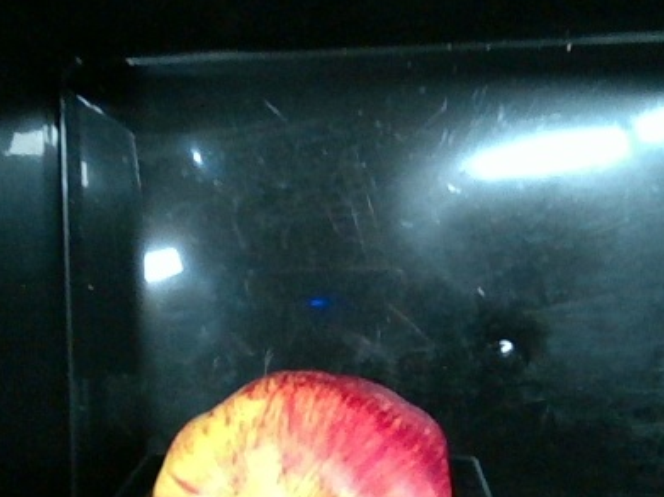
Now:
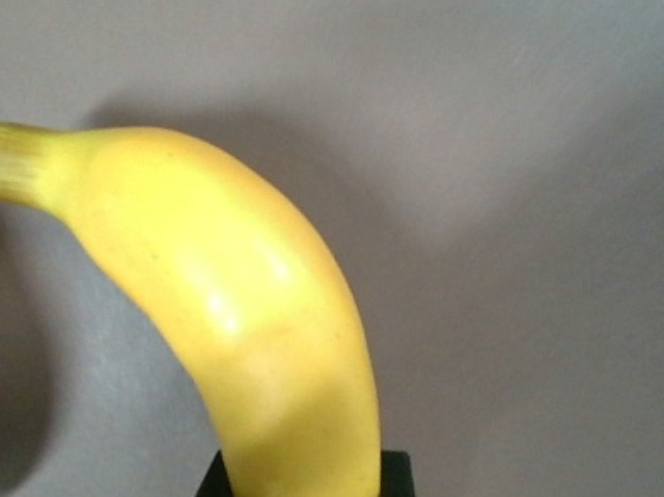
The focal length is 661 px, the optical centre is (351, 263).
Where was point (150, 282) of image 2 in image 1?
out of view
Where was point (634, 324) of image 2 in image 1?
out of view
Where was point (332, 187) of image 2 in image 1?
out of view
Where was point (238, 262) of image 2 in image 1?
out of view
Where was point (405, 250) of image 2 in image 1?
out of view
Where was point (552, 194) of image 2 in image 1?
out of view
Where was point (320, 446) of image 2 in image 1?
out of view
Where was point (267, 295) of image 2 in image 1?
out of view
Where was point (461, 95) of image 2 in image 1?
out of view
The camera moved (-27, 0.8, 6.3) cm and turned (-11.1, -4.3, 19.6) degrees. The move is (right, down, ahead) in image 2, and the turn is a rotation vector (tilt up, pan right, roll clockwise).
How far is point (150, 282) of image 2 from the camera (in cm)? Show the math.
Same point in image 1: out of view, so can't triangulate
Depth by eye ≈ 13.2 cm
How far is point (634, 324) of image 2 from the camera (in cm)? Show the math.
Same point in image 1: out of view, so can't triangulate
Depth by eye ≈ 18.2 cm
